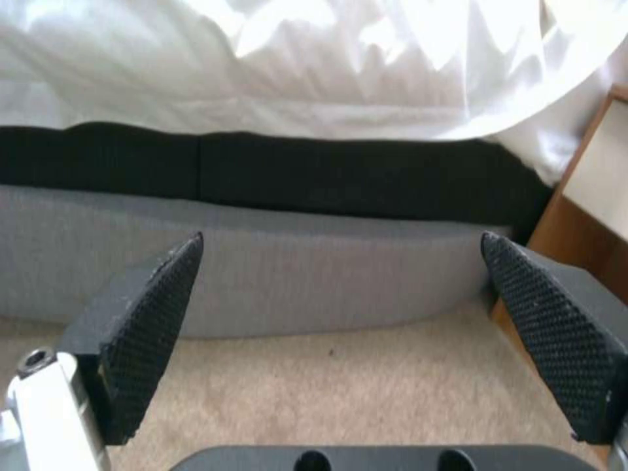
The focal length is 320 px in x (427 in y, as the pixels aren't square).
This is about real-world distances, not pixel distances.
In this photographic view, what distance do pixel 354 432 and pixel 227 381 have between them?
0.203 m

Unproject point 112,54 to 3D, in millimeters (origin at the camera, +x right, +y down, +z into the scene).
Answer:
(-188, -127, 292)

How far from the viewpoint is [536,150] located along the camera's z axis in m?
0.560

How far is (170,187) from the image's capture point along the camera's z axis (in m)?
0.418

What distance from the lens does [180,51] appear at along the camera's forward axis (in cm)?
30.1

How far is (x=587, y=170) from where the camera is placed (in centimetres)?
58.0

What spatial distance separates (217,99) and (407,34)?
8.36 inches

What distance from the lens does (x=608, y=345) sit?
0.074 metres

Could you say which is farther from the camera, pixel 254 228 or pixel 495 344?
pixel 495 344

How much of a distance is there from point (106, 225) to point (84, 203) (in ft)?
0.105

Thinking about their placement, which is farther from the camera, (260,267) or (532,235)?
(532,235)

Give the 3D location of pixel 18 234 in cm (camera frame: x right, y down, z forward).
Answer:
(-37.7, -0.2, 40.1)

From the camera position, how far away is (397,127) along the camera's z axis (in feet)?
1.356

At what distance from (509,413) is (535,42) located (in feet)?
1.633

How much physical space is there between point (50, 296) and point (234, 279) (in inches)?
10.06

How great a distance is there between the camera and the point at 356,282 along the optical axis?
560mm

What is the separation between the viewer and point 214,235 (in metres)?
0.434

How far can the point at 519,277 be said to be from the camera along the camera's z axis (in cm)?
10.0

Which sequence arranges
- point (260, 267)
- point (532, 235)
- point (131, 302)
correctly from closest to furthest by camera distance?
point (131, 302) → point (260, 267) → point (532, 235)

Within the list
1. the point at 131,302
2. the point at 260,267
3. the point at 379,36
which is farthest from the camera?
the point at 260,267

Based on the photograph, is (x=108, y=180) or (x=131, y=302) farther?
(x=108, y=180)

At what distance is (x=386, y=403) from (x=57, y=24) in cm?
55.4

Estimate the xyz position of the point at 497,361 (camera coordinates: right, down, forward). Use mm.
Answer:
(395, 202, 681)
